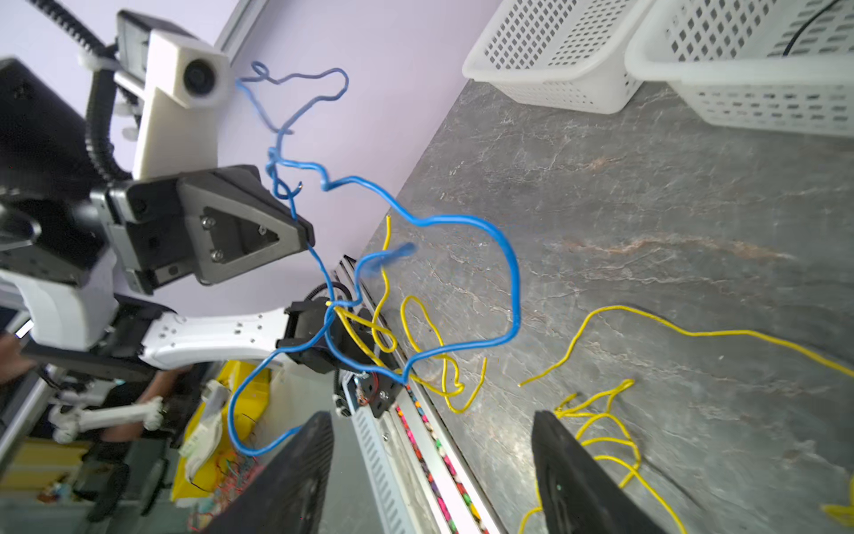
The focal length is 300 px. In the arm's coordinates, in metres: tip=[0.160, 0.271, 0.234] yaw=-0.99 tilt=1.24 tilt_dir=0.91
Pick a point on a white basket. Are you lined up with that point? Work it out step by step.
White basket: at (710, 47)
Where the gripper would land, going straight down: (633, 463)
Error right in the image ≈ 0.180 m
Error up in the image ≈ 0.281 m
Image right, in the arm's axes = (cos(yaw), sin(yaw)) = (cos(-0.99), sin(-0.99)) = (0.549, -0.836)
Image up, in the arm's axes = (-sin(yaw), cos(yaw)) = (0.836, 0.549)
Move = error right × image right + error up × image up = 0.180 × (0.549, -0.836) + 0.281 × (0.836, 0.549) = (0.334, 0.004) m
Goal = tip + move = (0.160, 0.271) + (0.334, 0.004) = (0.494, 0.275) m
Distance to move = √(0.334² + 0.004²) = 0.334 m
Lined up (within 0.02 m)? 0.334 ≥ 0.02, so no
